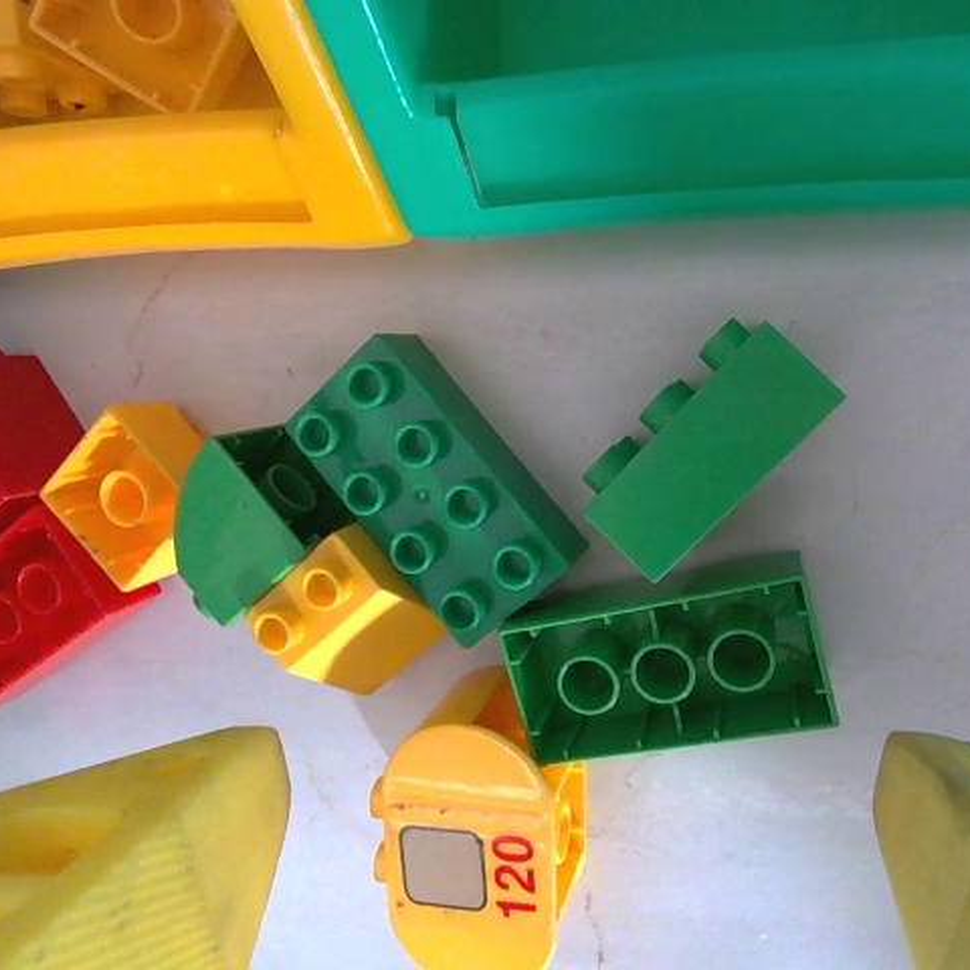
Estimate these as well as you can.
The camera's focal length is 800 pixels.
Operator: To set a cup down right next to the upside-down green brick near x=669, y=669, which side of the image should it go on, right or left?
(a) right (b) left
Robot: a
Operator: One person says the studded green brick near x=437, y=488 is left of the upside-down green brick near x=669, y=669 in the camera view; another says right. Which word did the correct person use: left or right?
(a) left (b) right
Robot: a
